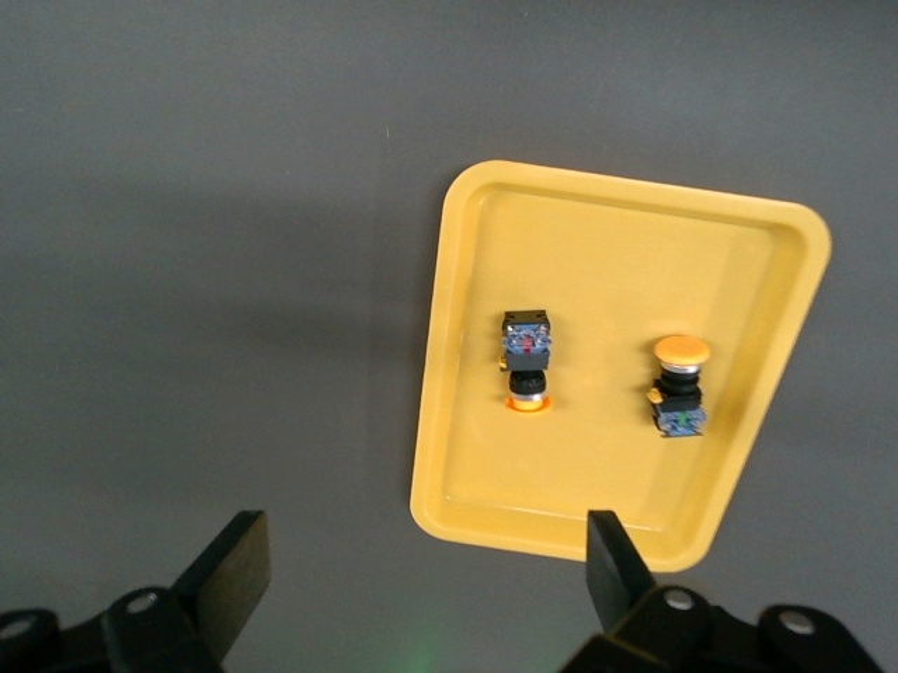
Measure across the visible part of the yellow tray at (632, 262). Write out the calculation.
Actual size ≈ 26.4 cm
Edge pixels: (428, 344), (772, 394)
Size in the image = √((772 - 428)² + (394 - 344)²) = 348 px
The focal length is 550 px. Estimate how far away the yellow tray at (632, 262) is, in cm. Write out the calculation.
Depth = focal length × actual size / size in the image = 550 × 26.4 / 348 = 41.7 cm
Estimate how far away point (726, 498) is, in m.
0.451
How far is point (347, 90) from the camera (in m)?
0.379
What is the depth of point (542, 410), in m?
0.428
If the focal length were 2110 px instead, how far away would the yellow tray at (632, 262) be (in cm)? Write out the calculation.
Depth = focal length × actual size / size in the image = 2110 × 26.4 / 348 = 160.1 cm
